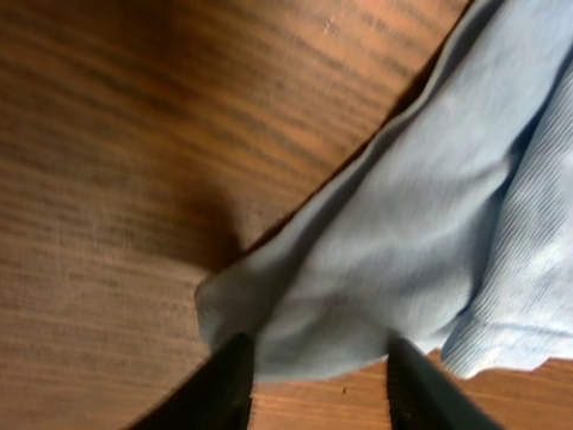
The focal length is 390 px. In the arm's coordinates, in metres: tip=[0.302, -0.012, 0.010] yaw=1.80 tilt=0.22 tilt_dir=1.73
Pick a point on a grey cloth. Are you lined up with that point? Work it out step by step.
Grey cloth: at (498, 243)
Spot straight below the gripper: (306, 307)
Error right in the image ≈ 0.056 m
Error up in the image ≈ 0.016 m
Image right, in the arm's axes = (cos(yaw), sin(yaw)) = (cos(1.80), sin(1.80)) = (-0.227, 0.974)
Image up, in the arm's axes = (-sin(yaw), cos(yaw)) = (-0.974, -0.227)
Move = error right * image right + error up * image up = 0.056 * (-0.227, 0.974) + 0.016 * (-0.974, -0.227) = (-0.028, 0.051) m
Target = tip + move = (0.302, -0.012) + (-0.028, 0.051) = (0.274, 0.039) m
Length of the move = sqrt((-0.028)^2 + 0.051^2) = 0.058 m
Lined up (within 0.02 m)? 0.058 >= 0.02, so no
